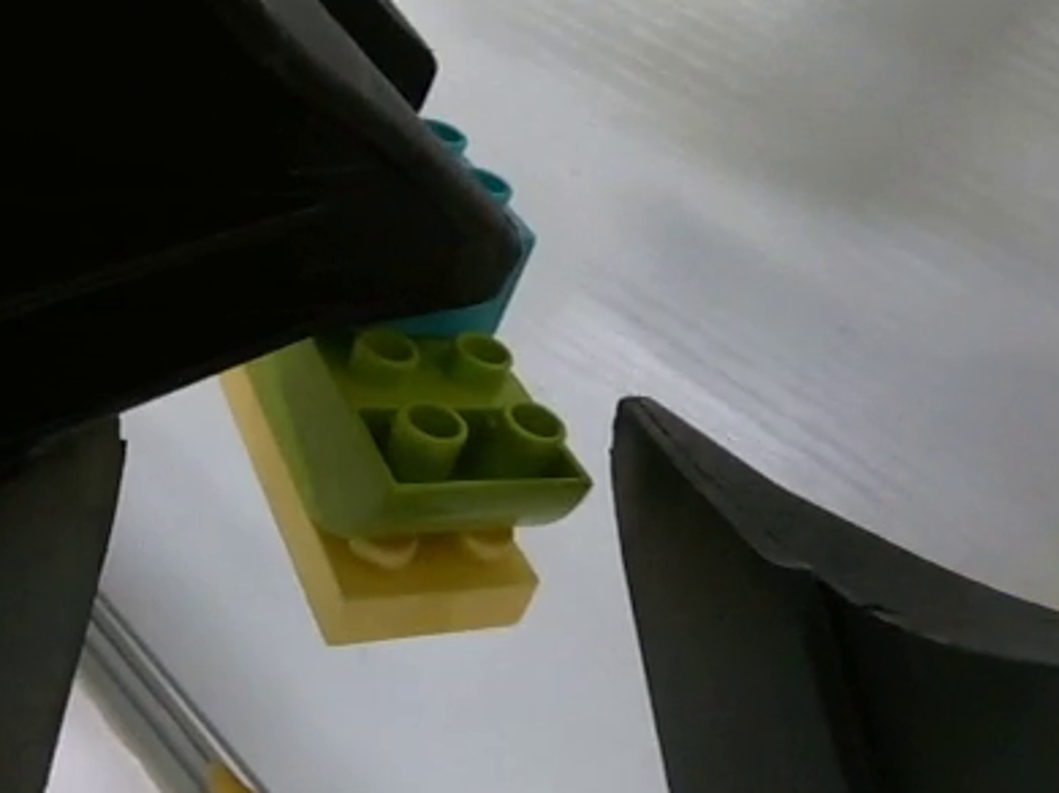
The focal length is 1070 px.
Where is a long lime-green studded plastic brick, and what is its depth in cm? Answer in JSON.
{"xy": [408, 435], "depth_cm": 13.6}
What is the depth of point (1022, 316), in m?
0.205
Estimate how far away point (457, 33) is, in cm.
27.9
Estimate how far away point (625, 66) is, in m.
0.250
